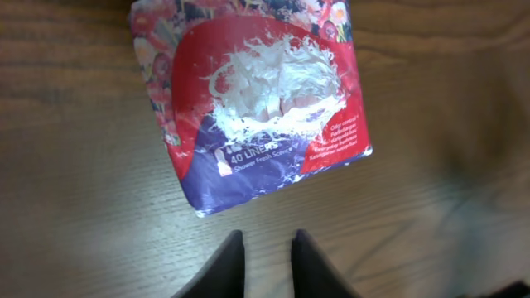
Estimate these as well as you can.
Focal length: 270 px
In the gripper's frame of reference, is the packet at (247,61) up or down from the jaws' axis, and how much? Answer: 52 millimeters up
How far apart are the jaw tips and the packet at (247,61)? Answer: 87 millimeters
